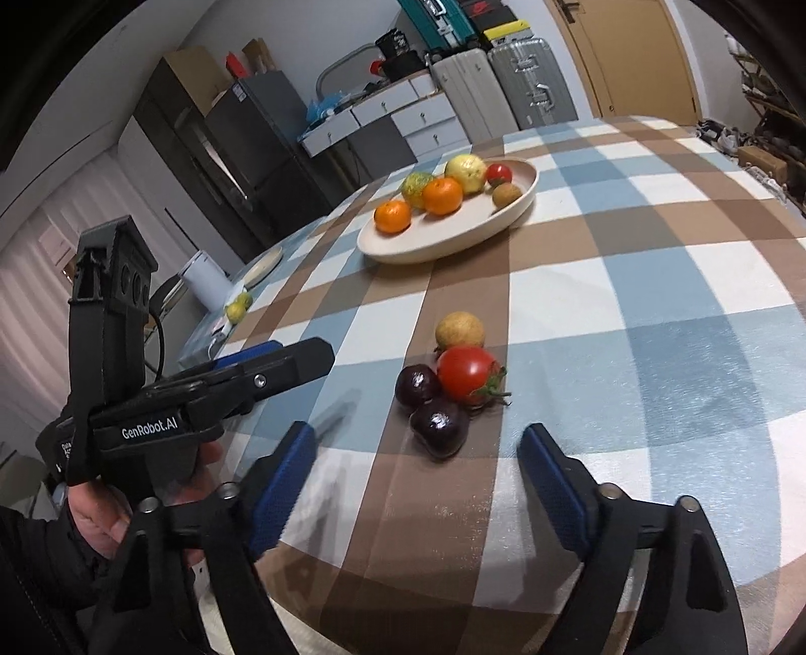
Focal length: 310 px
Prompt: Set the gripper width for the red tomato seen at (471, 376): how wide is it?
Response: Looks like 29 mm.

Prompt: How far apart are the yellow fruit seen at (460, 328) and the red tomato seen at (471, 376) in real space, point to point?
Response: Around 36 mm, point to point.

Prompt: which is deeper the cream plate seen at (460, 237) or the red tomato seen at (471, 376)
Response: It's the cream plate.

